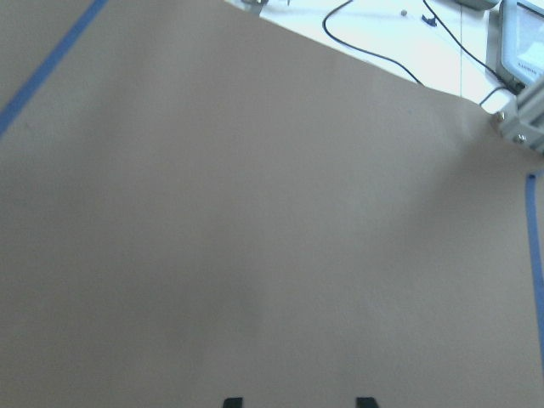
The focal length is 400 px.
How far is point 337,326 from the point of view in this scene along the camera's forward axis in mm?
248

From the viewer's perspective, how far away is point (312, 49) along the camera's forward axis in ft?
1.20

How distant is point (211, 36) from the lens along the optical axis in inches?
13.31

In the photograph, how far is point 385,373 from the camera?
24.2cm

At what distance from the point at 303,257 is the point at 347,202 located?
5.9 centimetres

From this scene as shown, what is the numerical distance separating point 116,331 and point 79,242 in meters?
0.06

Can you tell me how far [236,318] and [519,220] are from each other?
0.26 metres

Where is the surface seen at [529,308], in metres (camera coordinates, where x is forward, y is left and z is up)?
(0.293, -0.192, -0.077)

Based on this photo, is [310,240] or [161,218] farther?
[310,240]

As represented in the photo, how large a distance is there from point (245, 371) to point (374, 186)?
0.552ft

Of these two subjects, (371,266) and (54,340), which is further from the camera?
(371,266)

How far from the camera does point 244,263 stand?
0.830 ft

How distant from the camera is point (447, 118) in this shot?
368 millimetres

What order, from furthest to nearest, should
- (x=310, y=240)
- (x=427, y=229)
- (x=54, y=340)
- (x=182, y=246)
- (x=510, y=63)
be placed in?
(x=510, y=63)
(x=427, y=229)
(x=310, y=240)
(x=182, y=246)
(x=54, y=340)

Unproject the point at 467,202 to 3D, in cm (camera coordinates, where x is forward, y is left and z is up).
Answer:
(32.6, -16.1, 0.3)

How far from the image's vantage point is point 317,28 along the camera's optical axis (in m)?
0.55

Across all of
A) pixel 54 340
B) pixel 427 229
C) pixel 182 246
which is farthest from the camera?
pixel 427 229

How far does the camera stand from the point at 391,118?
13.74 inches

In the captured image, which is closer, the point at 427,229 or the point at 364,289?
the point at 364,289

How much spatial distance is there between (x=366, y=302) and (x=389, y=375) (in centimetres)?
4.6

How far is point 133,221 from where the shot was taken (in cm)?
24.7

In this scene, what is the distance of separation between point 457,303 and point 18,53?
360 millimetres

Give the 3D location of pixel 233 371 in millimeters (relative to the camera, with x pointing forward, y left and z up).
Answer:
(222, 22, -92)
